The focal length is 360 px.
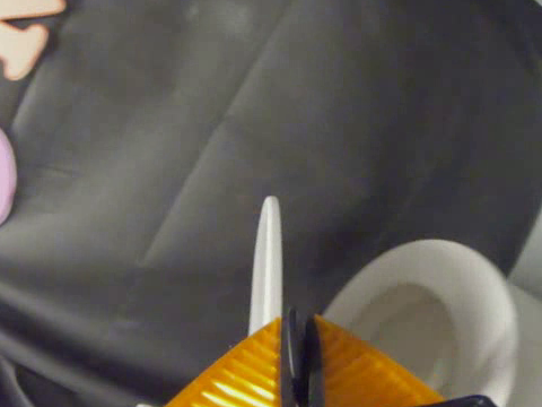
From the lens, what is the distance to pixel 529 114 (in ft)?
1.832

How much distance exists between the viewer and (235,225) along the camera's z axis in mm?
589

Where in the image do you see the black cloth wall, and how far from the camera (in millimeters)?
(244,84), 538 millimeters

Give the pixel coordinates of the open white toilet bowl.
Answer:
[453, 308]

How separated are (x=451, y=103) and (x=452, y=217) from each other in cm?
23.0

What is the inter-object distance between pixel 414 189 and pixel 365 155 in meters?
0.111

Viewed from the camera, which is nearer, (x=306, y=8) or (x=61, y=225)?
(x=306, y=8)

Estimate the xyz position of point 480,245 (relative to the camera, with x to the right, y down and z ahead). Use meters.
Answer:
(0.390, 0.104, 0.602)

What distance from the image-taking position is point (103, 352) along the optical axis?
0.631m

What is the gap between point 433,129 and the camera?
0.553 m

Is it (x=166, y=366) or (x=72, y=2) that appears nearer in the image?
(x=72, y=2)

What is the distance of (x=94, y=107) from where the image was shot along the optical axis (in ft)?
1.811

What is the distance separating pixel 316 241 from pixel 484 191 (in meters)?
0.324

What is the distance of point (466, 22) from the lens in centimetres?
51.3

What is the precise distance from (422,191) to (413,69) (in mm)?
237

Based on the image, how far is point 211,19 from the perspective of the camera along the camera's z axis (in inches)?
20.28

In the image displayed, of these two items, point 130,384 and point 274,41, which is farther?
point 130,384

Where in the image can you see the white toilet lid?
(267, 251)

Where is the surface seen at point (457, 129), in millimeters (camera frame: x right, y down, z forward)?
(321, -139, 555)

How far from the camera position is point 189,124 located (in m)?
0.554
